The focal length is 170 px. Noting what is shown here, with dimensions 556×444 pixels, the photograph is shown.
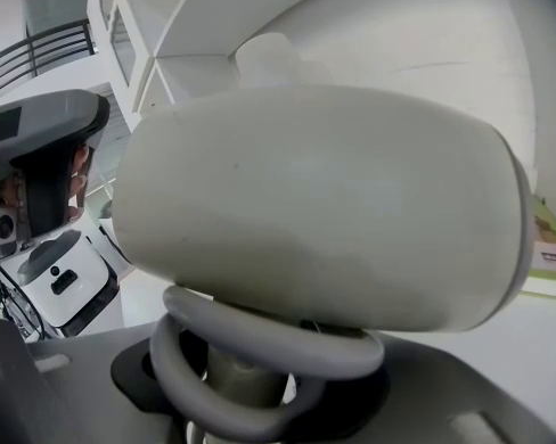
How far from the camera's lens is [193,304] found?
0.059 m

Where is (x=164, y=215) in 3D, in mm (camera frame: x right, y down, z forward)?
(-44, -3, 59)

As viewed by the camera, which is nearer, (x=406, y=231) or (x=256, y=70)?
(x=406, y=231)

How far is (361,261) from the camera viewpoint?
49 mm

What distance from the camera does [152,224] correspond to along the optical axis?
6.0cm

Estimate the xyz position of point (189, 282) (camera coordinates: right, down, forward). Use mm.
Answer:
(-39, 27, 68)

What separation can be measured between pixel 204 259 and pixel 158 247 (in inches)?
0.93

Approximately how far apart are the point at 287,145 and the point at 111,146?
4.607 m

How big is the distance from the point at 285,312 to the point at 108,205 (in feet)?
4.291

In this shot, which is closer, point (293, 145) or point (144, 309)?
point (293, 145)

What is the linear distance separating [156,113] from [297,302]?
0.101 m

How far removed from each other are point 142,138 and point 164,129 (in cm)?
1.3

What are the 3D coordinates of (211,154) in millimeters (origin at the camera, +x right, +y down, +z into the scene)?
(-22, -24, 54)

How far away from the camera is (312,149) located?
49 millimetres

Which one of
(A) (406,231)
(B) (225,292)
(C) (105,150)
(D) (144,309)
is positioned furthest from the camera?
(C) (105,150)

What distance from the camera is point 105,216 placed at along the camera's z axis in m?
0.785

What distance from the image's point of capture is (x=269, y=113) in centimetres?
5.1

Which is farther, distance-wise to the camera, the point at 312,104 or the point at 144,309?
the point at 144,309

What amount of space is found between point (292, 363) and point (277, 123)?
0.256 ft

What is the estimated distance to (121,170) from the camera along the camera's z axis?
60mm

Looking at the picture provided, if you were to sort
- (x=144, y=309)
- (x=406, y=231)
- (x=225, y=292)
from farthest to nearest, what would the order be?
(x=144, y=309), (x=225, y=292), (x=406, y=231)

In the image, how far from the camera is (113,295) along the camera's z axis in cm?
69.3

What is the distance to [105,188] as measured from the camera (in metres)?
2.641
